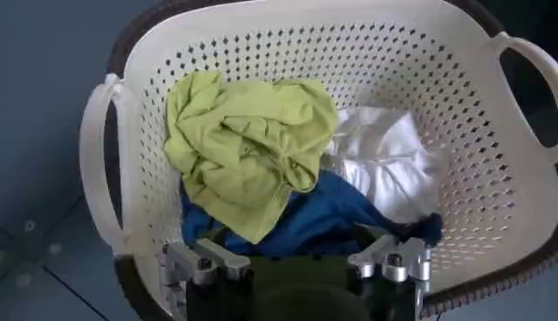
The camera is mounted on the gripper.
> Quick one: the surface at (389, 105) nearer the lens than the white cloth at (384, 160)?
No.
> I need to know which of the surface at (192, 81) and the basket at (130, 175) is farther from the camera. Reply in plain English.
The surface at (192, 81) is deeper.
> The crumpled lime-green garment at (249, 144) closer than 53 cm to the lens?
Yes.
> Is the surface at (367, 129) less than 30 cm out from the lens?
No.
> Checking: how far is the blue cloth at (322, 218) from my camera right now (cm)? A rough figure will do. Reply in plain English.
Around 33 cm.
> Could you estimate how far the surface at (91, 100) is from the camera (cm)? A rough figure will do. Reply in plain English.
The camera is 19 cm from the surface at (91, 100).
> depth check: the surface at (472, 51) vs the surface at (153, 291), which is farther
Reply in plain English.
The surface at (472, 51) is more distant.
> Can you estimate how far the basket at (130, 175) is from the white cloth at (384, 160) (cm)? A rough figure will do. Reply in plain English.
Looks like 27 cm.
